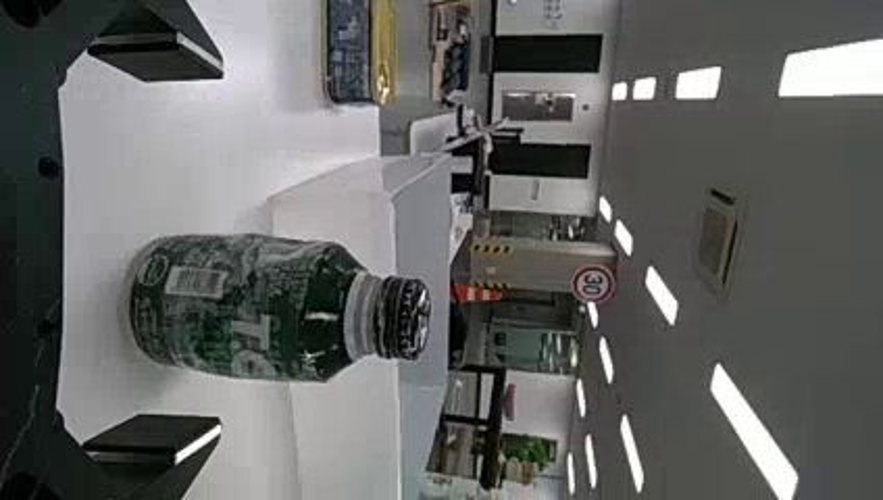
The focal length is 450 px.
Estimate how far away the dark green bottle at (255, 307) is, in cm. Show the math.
True span: about 13.7 cm
Edges: (125, 299), (427, 318)
Span in pixels = sqrt((427 - 125)^2 + (318 - 299)^2) = 303 px
Distance from the camera = focal length * true span / span in pixels = 450 * 13.7 / 303 = 20.3 cm
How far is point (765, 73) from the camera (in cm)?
349.5
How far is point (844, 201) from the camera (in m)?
2.493
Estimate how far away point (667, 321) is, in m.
5.332
